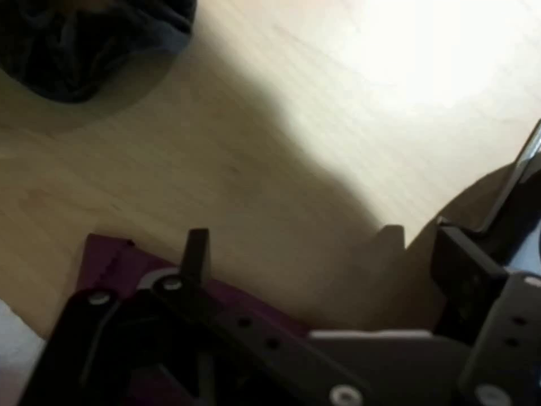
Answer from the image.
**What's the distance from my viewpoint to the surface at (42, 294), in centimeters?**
18.9

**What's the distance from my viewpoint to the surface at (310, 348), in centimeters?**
8.3

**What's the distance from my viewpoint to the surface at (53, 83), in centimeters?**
15.6

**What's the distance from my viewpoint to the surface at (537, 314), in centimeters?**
10.1

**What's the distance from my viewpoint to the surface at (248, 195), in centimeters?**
18.3

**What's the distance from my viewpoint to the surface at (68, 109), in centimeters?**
17.4

